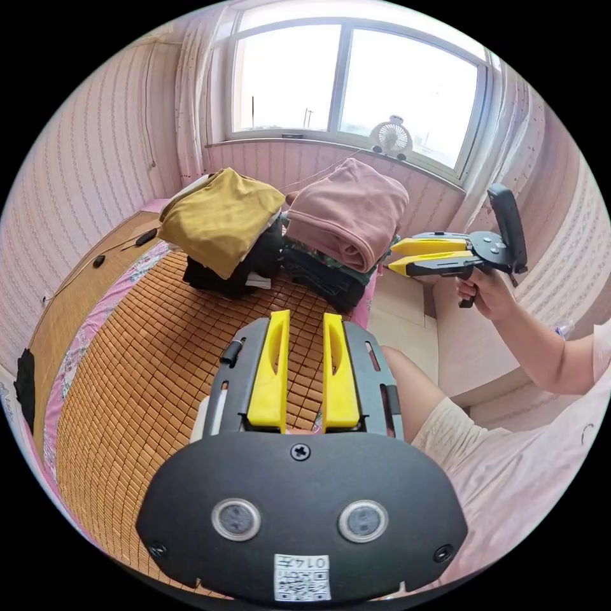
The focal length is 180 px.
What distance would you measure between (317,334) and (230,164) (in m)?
1.890

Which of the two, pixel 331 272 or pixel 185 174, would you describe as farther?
pixel 185 174

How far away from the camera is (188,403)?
1.164 feet

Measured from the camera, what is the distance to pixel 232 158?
1.255 meters

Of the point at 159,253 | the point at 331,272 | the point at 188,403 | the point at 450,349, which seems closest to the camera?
the point at 188,403

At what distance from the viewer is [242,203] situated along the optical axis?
1.402ft

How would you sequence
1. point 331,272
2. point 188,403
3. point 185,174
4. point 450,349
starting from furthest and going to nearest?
1. point 185,174
2. point 450,349
3. point 331,272
4. point 188,403

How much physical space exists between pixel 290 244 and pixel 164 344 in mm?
530

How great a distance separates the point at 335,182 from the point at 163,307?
2.308 ft

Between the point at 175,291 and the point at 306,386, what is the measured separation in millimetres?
588

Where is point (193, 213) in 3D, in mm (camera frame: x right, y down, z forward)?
(-292, -252, 364)

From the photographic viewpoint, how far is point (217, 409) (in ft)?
0.202

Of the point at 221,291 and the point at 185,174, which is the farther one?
the point at 185,174

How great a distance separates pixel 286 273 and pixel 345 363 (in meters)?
0.612

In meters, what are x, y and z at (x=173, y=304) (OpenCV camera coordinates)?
(-0.481, -0.026, 0.537)

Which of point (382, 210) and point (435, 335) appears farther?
point (435, 335)

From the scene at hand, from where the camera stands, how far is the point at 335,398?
0.068m

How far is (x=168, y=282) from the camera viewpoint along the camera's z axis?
600 millimetres

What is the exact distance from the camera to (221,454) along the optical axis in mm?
42

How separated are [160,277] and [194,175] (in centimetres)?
159.4

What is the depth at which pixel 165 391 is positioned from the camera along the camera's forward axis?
363 millimetres

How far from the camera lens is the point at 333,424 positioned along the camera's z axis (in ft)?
0.199

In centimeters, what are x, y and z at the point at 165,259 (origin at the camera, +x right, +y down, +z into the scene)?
(-69.2, -25.3, 69.0)
